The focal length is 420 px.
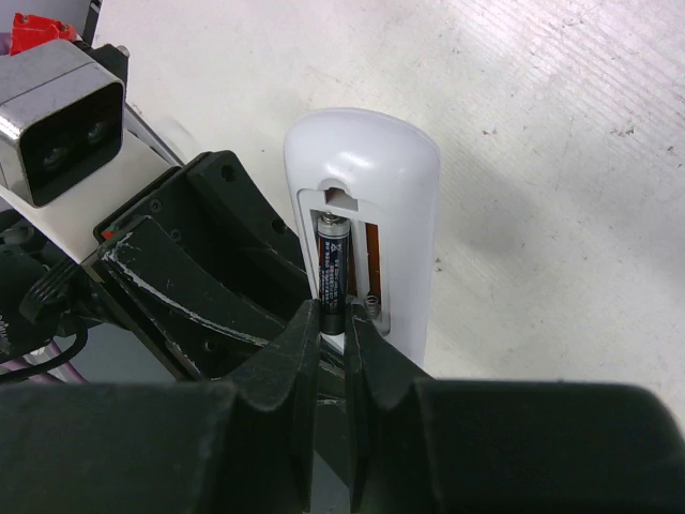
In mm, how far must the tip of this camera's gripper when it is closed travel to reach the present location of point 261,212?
64

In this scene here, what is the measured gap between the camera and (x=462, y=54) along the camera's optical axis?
28.7 cm

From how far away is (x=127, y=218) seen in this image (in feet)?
0.534

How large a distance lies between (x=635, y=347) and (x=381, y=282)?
241 mm

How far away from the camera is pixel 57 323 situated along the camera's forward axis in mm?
210

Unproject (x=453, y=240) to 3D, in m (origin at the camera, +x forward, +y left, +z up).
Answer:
(0.324, -0.087, 0.012)

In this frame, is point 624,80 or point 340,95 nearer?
point 624,80

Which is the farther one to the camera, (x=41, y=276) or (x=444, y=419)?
(x=41, y=276)

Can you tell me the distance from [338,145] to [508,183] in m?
0.221

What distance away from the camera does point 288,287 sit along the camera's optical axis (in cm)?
19.4

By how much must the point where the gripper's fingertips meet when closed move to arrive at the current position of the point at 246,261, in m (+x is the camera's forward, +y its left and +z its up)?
(0.050, 0.041, 0.016)

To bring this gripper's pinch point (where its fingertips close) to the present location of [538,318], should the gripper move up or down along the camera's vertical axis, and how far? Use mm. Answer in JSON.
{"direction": "down", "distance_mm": 27}

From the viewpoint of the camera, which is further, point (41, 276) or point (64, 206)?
point (41, 276)

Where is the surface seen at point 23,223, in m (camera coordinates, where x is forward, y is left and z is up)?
(0.250, 0.190, 0.019)

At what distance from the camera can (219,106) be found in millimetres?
403

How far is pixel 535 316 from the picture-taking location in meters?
0.307

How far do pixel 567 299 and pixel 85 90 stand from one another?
0.301 m

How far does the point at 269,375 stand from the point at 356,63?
0.301 meters

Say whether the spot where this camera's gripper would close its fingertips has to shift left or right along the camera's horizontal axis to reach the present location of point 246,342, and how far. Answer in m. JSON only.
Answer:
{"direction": "left", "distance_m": 0.036}

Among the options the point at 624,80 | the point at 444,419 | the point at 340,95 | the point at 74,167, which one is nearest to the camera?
the point at 444,419

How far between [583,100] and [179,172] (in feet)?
0.795

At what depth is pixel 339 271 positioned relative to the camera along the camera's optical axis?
134 millimetres

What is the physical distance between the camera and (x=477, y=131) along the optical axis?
0.967 ft

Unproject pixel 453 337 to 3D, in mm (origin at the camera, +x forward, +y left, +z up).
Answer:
(344, -92, -67)

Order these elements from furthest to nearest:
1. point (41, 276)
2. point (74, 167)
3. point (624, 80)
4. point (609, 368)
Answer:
point (609, 368), point (624, 80), point (41, 276), point (74, 167)

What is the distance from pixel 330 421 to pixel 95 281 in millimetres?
326

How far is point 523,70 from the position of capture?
0.891 ft
